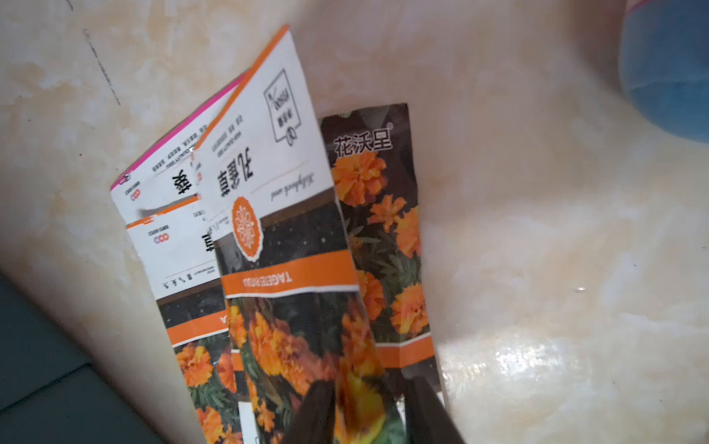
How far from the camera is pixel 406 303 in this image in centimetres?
14.9

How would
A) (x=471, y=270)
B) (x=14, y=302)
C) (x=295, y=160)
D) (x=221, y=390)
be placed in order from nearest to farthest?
(x=295, y=160) → (x=471, y=270) → (x=221, y=390) → (x=14, y=302)

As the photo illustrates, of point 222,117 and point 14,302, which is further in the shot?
point 14,302

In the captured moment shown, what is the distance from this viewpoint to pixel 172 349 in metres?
0.199

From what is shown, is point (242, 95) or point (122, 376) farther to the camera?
point (122, 376)

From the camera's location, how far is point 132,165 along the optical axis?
0.184 m

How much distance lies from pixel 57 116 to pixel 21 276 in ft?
0.362

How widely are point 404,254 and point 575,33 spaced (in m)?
0.112

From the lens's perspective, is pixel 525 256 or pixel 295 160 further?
pixel 525 256

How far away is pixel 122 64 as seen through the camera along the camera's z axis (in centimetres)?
17.8

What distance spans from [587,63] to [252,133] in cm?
13.6

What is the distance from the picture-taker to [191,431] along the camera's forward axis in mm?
205

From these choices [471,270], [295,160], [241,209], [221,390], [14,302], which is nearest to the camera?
[295,160]

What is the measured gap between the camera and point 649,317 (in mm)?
131

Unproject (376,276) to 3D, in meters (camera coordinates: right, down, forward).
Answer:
(0.011, 0.024, 0.146)

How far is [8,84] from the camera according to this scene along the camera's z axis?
200 millimetres

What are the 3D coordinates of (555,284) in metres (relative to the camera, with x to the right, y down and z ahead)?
(0.093, 0.027, 0.138)

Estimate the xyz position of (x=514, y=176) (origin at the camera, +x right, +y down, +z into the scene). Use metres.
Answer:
(0.072, -0.019, 0.137)

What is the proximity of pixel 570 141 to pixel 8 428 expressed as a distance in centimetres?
29.9

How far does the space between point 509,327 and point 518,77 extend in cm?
10.7

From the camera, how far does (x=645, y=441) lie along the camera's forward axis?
13.7 cm

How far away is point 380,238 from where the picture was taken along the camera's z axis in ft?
0.476

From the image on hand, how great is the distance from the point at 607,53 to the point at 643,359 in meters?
0.125
